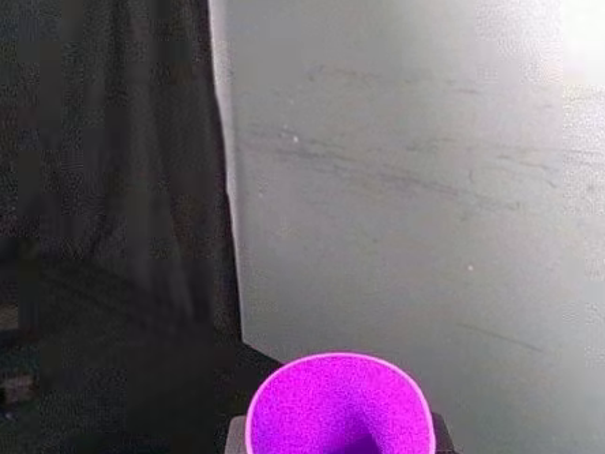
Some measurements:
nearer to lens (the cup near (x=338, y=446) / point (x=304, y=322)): the cup near (x=338, y=446)
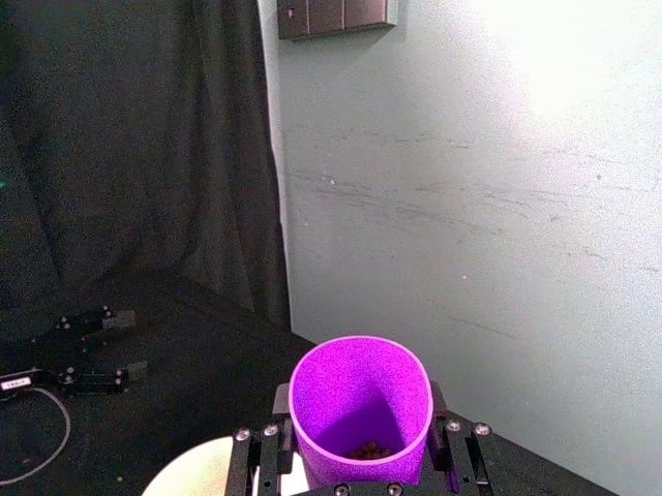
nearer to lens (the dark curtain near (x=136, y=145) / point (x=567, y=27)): point (x=567, y=27)
